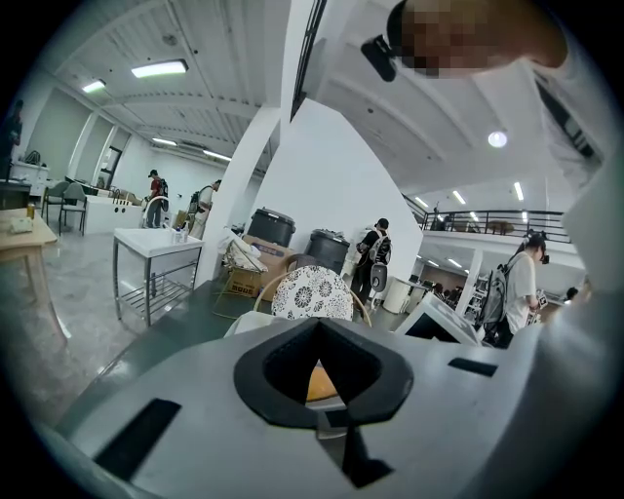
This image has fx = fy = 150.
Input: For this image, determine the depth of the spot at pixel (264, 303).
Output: The distance between the lens and the spot at pixel (264, 303) is 154 cm.
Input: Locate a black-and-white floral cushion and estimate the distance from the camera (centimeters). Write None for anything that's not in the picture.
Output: (313, 291), 69 cm
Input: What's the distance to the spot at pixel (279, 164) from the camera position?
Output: The picture puts the spot at pixel (279, 164) at a depth of 229 cm.
